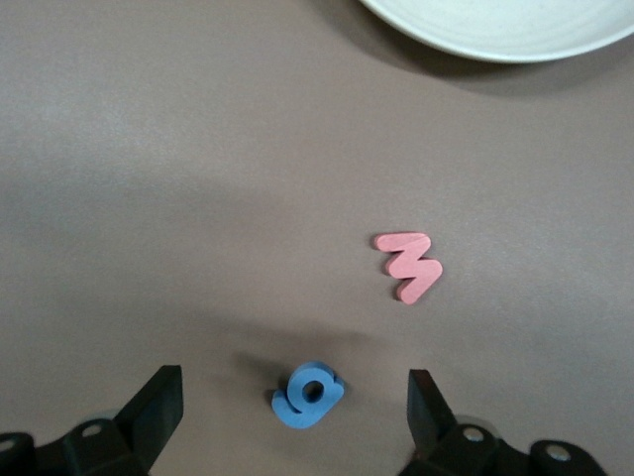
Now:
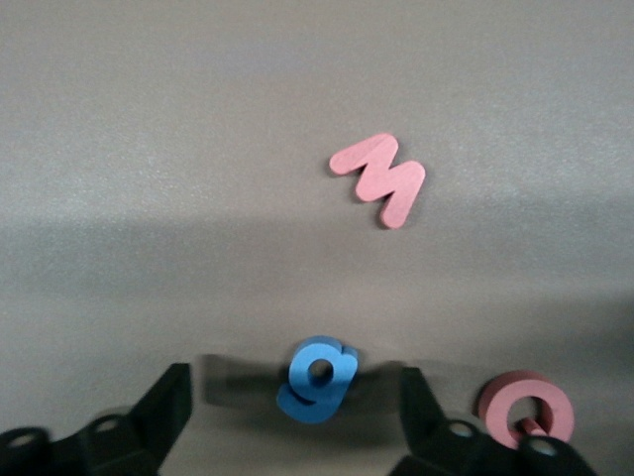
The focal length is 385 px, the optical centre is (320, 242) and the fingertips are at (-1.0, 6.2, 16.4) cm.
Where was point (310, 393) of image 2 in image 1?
[300, 404]
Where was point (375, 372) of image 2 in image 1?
[353, 403]
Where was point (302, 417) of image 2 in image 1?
[288, 421]
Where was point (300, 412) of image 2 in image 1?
[288, 416]
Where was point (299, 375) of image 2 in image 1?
[296, 388]
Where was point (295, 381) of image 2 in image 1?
[292, 391]
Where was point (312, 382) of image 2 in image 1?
[304, 396]
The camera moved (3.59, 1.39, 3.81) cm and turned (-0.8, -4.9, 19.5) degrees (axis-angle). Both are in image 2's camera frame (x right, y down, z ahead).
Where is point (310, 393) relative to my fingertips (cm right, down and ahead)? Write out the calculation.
In image 1: (300, 404)
Lens distortion: small
Without the rotation = (300, 404) rotated by (0.8, 4.9, -19.5) degrees = (387, 390)
Disparity in x = 387 - 310 = 77 px
Pixels from centre = 387 - 320 = 67 px
Depth = (focal length * move right - pixels from centre * move ahead) / disparity = (385 * 3.59 - 67 * 3.81) / 77 = (1382.15 - 255.27) / 77 = 1126.88 / 77 = 14.6 cm
Right of the camera = (x - centre x) * depth / focal length = (310 - 320) * 14.6 / 385 = -0.4 cm
Down from the camera = (y - centre y) * depth / focal length = (393 - 242) * 14.6 / 385 = 5.7 cm
Offset = (right, down, depth) - fingertips = (-0.4, 5.7, 14.6) - (-1.0, 6.2, 16.4) = (0.6, -0.5, -1.8) cm
Between the fingers? yes
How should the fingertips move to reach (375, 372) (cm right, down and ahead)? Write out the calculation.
In image 1: (353, 403)
Lens distortion: small
Without the rotation = (353, 403) rotated by (0.8, 4.9, -19.5) degrees = (437, 373)
Disparity in x = 437 - 375 = 62 px
Pixels from centre = 437 - 320 = 117 px
Depth = (focal length * move right - pixels from centre * move ahead) / disparity = (385 * 3.59 - 117 * 3.81) / 62 = (1382.15 - 445.77) / 62 = 936.38 / 62 = 15.1 cm
Right of the camera = (x - centre x) * depth / focal length = (375 - 320) * 15.1 / 385 = 2.2 cm
Down from the camera = (y - centre y) * depth / focal length = (372 - 242) * 15.1 / 385 = 5.1 cm
Offset = (right, down, depth) - fingertips = (2.2, 5.1, 15.1) - (-1.0, 6.2, 16.4) = (3.2, -1.1, -1.3) cm
Between the fingers? maybe
